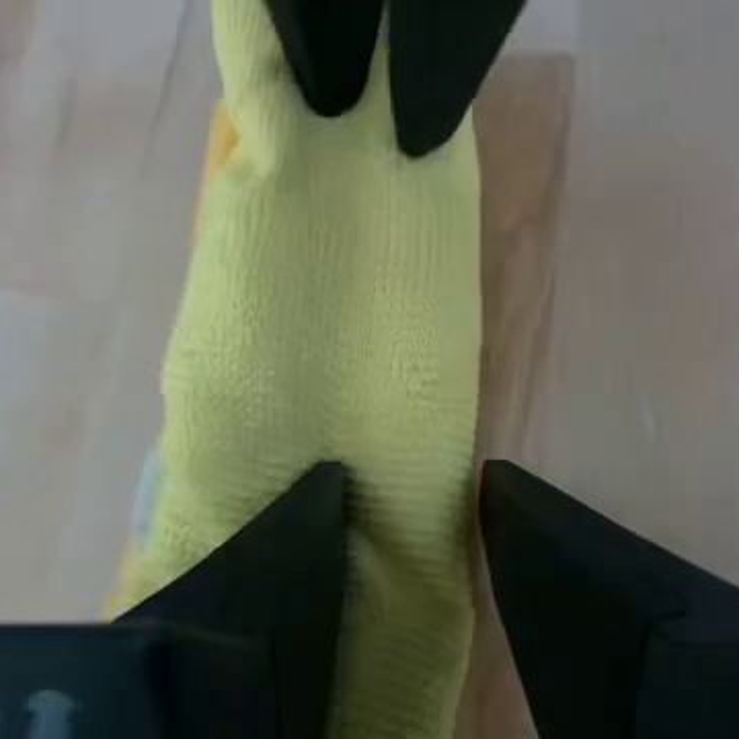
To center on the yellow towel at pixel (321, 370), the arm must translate left.
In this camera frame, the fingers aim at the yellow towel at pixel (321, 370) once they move up.
